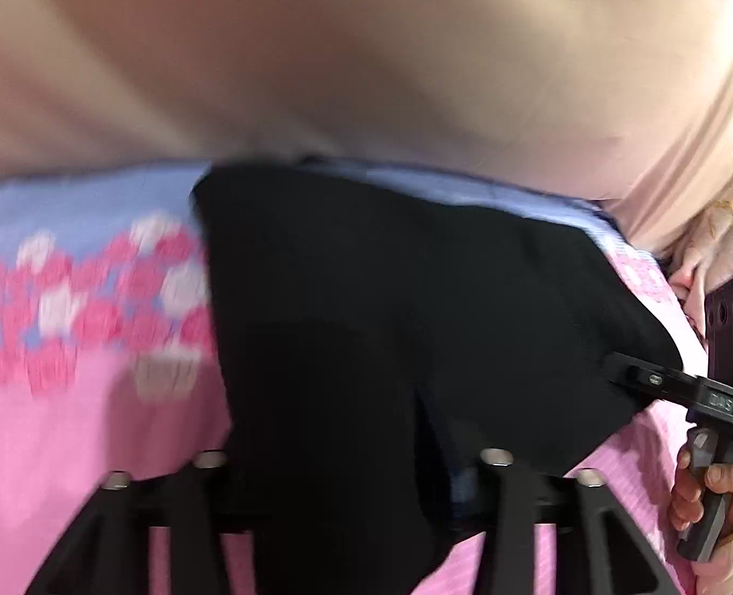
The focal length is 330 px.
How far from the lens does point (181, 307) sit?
15.1cm

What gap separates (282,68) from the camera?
0.619 ft

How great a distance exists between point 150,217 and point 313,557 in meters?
0.216

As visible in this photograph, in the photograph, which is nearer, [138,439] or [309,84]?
[138,439]

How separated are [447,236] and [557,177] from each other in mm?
279

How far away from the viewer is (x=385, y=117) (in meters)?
0.246

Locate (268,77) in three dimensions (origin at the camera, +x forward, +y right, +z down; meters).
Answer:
(0.196, -0.068, -0.161)

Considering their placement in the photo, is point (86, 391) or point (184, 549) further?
point (86, 391)

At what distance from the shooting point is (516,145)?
0.277 metres

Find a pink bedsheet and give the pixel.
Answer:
(54, 462)

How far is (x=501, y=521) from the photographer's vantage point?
51mm

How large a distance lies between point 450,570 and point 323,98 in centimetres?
29.8

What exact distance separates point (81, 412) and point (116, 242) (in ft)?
0.369

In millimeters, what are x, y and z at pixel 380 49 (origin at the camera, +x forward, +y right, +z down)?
(176, 11, -164)

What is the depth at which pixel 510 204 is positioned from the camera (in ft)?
1.090

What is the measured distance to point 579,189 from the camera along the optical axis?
37.6cm

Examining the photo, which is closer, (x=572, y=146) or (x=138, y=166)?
(x=138, y=166)

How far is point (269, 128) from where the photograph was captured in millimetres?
249
